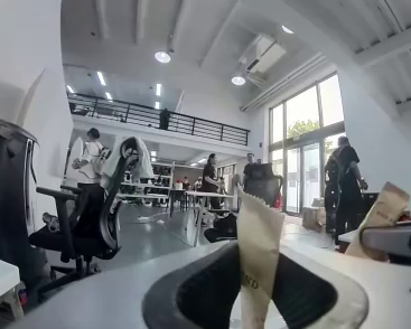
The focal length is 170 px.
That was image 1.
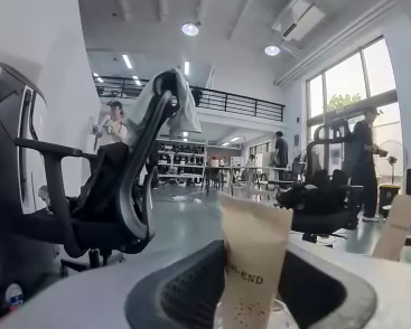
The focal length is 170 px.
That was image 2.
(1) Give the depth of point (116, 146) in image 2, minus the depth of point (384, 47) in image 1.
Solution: -0.6ft
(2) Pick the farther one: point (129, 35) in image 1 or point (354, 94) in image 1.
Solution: point (129, 35) in image 1
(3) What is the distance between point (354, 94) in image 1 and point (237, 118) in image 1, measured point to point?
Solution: roughly 14.4ft
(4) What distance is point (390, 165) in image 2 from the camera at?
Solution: roughly 6.8ft
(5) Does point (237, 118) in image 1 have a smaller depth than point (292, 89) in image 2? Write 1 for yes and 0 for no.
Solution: 0
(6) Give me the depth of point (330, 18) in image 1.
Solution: roughly 3.3ft
